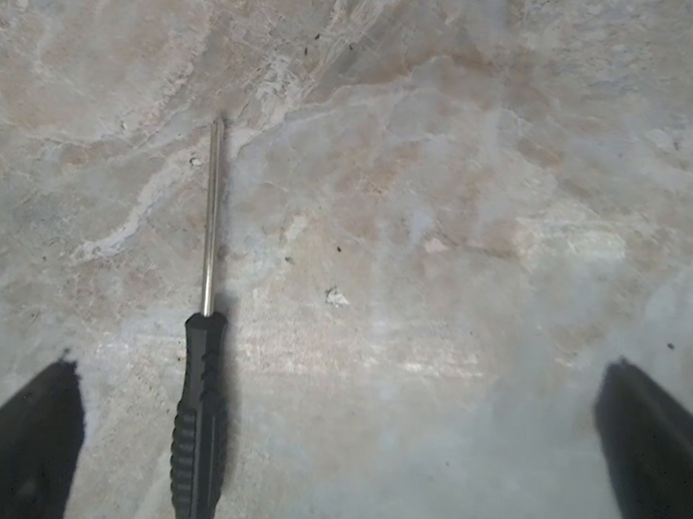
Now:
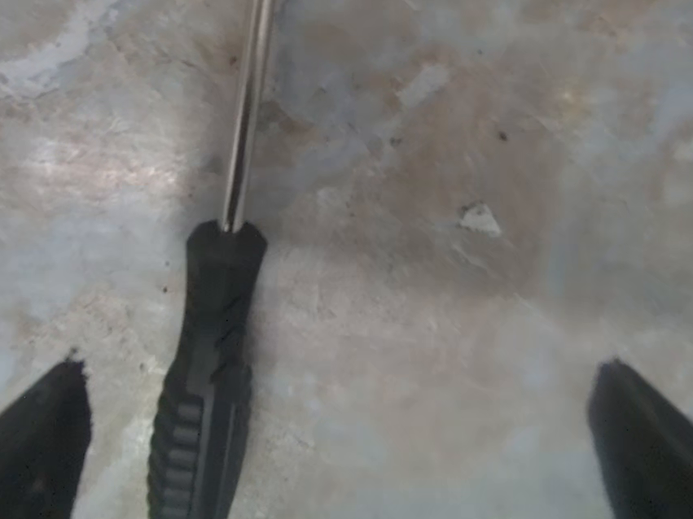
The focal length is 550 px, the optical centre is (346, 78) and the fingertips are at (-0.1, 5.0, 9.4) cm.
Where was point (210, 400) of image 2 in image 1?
[200, 413]
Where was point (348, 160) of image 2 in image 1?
[266, 272]
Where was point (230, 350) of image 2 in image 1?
[210, 382]
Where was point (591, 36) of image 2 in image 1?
[370, 194]
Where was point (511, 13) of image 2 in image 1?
[331, 188]
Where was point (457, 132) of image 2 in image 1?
[316, 250]
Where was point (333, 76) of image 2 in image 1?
[253, 228]
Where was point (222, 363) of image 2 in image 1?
[206, 389]
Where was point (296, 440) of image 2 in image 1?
[258, 454]
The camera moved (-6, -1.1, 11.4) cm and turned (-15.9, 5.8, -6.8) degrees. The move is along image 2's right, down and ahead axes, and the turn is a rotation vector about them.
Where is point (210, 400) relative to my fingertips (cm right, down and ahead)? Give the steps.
Same point in image 1: (200, 413)
Lens distortion: small, but non-square pixels can throw off triangulation
Depth ≈ 10.8 cm
Right of the camera ≈ -2.7 cm
Down from the camera ≈ 5.9 cm
From the fingertips = (right, down, depth) − fingertips = (-2.7, 5.9, 10.8) − (-0.1, 5.0, 9.4) = (-2.6, 0.9, 1.4) cm
Is that point where the fingertips would close? maybe
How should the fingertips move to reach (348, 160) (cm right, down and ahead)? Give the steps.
Same point in image 1: (266, 272)
Lens distortion: small
Without the rotation = (266, 272) rotated by (15.9, -5.8, 6.8) degrees = (201, 101)
Shift in x = 201 − 348 = -147 px
Pixels from centre = 201 − 346 = -145 px
Depth = (focal length × move right − pixels from centre × move ahead) / shift = (550 × (-6) − (-145) × 11.4) / (-147) = (-3300 − (-1653)) / (-147) = -1647 / (-147) = 11.2 cm
Right of the camera = (x − centre x) × depth / focal length = (348 − 346) × 11.2 / 550 = 0.0 cm
Down from the camera = (y − centre y) × depth / focal length = (160 − 78) × 11.2 / 550 = 1.7 cm
From the fingertips = (right, down, depth) − fingertips = (0.0, 1.7, 11.2) − (-0.1, 5.0, 9.4) = (0.1, -3.3, 1.8) cm
Is that point where the fingertips would close? no
